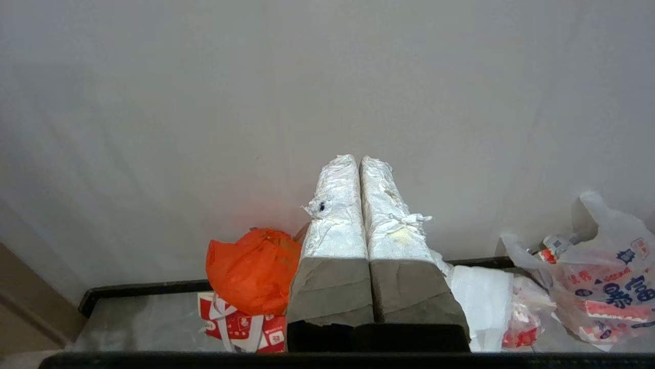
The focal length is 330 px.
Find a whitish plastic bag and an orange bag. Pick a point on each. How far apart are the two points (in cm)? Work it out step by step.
Whitish plastic bag: at (599, 282), depth ≈ 74.8 cm
Orange bag: at (251, 265), depth ≈ 69.1 cm
Offset in the image plane ≈ 78.3 cm
Depth offset = 74.8 - 69.1 = 5.7 cm
Distance = √(offset in the image plane² + depth offset²) = √(78.3² + 5.7²) = 78.5 cm
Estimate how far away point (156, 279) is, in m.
0.966
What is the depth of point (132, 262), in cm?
91.0
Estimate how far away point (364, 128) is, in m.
0.655
